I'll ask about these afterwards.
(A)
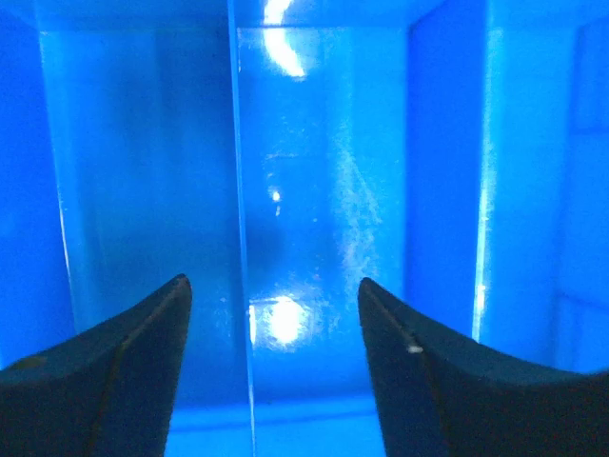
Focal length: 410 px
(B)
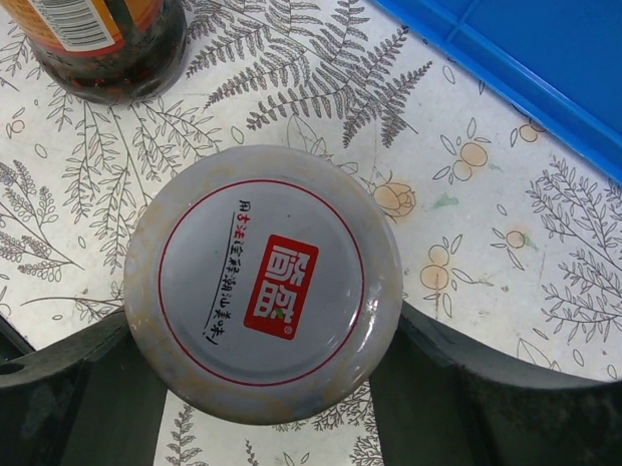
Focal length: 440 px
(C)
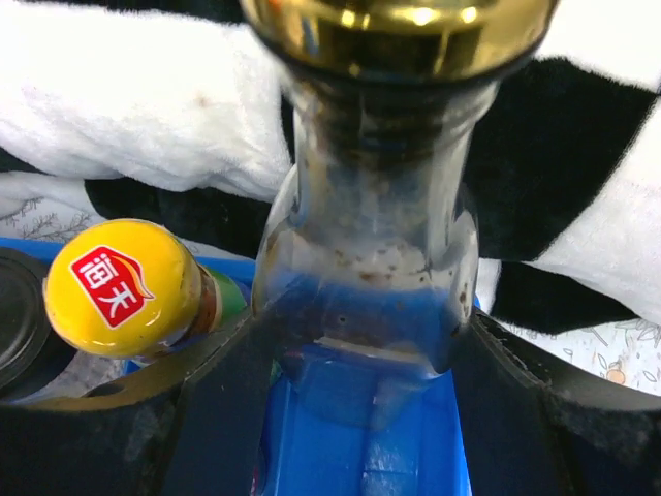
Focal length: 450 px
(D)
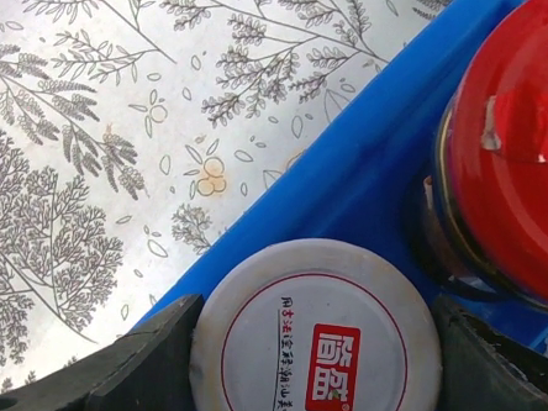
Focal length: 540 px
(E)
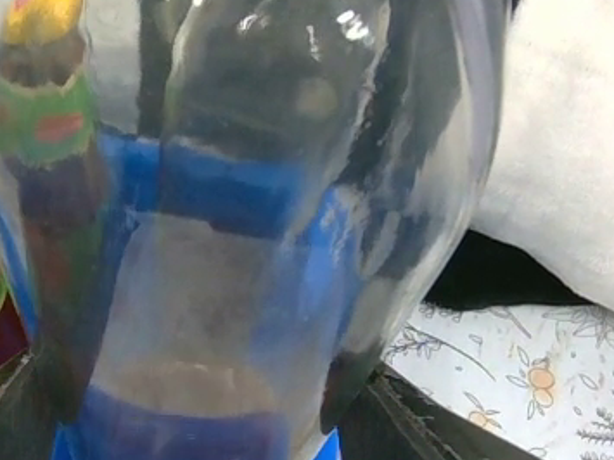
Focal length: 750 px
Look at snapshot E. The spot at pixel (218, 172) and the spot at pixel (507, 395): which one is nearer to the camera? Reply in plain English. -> The spot at pixel (218, 172) is closer to the camera.
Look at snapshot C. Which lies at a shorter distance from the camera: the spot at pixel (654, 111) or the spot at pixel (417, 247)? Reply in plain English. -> the spot at pixel (417, 247)
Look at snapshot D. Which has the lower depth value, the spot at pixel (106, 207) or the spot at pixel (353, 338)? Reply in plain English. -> The spot at pixel (353, 338) is closer to the camera.
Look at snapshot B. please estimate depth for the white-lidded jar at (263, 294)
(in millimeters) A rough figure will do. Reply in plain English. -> The white-lidded jar at (263, 294) sits about 91 millimeters away.
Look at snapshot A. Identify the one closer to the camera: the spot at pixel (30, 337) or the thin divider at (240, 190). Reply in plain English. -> The spot at pixel (30, 337) is closer to the camera.
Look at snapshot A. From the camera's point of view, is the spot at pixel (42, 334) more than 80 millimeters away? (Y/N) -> Y
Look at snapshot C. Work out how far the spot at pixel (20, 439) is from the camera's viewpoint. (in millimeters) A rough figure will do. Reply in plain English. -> 45 millimeters, roughly.
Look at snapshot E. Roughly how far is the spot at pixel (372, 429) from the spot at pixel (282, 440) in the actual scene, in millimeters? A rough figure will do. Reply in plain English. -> roughly 14 millimeters
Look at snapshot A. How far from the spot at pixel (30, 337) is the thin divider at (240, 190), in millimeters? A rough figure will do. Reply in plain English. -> Looks like 100 millimeters.
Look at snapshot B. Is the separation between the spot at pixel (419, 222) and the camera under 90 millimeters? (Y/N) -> N
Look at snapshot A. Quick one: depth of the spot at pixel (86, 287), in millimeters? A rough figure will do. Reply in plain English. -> The depth is 182 millimeters.
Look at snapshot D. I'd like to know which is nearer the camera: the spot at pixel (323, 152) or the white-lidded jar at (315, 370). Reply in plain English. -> Should be the white-lidded jar at (315, 370).
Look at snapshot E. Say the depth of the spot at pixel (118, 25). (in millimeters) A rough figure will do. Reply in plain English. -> Maybe 66 millimeters.
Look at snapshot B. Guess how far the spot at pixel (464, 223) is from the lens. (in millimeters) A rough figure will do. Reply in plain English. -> Roughly 203 millimeters.
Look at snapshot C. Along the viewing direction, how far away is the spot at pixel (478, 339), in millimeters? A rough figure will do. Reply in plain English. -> 102 millimeters, roughly.
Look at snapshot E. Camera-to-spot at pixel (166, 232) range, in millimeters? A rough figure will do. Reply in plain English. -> About 76 millimeters.
